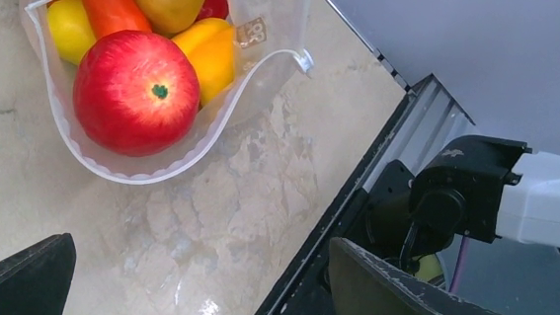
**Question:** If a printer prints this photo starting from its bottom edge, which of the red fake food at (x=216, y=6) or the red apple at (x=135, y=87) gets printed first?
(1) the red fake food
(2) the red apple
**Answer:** (2) the red apple

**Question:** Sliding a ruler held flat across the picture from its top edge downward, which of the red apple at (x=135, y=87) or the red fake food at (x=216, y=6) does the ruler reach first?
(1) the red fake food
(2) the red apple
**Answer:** (1) the red fake food

